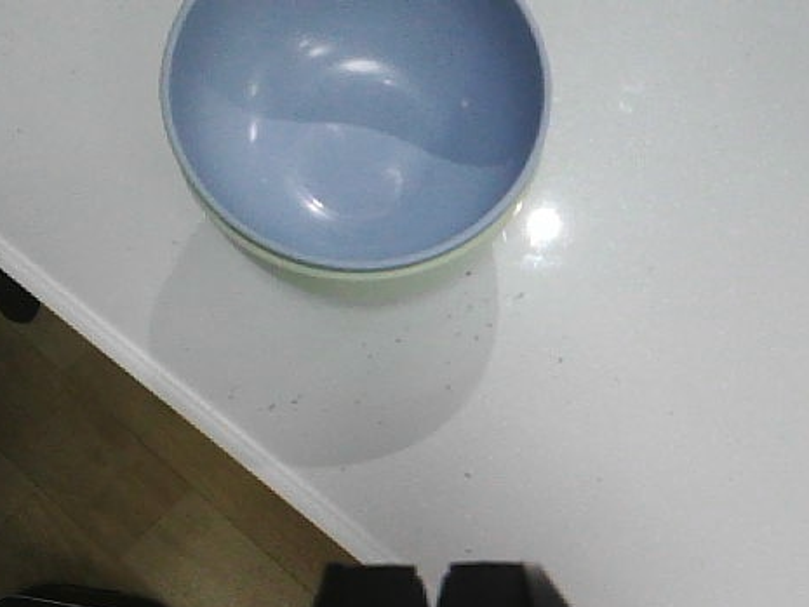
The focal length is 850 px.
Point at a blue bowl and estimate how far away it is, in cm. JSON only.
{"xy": [355, 134], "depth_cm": 36.7}
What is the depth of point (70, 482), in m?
1.153
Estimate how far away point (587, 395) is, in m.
0.340
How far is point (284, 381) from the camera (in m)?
0.339
